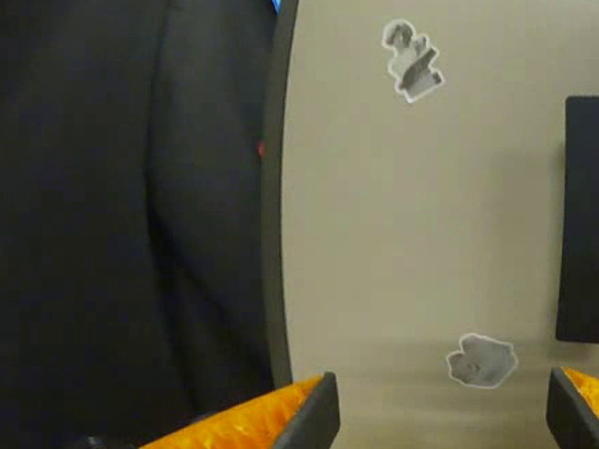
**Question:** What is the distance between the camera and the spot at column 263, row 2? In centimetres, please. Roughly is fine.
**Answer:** Approximately 97 cm.

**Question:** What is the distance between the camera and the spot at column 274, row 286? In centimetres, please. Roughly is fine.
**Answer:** Approximately 32 cm.

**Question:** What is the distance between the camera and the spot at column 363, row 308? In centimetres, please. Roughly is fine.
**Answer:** Approximately 28 cm.

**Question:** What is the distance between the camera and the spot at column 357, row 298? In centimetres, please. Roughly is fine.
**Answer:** Approximately 28 cm.

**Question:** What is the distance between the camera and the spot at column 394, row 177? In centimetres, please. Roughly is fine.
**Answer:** Approximately 26 cm.

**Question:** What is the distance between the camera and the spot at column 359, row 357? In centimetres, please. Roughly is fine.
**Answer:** Approximately 28 cm.

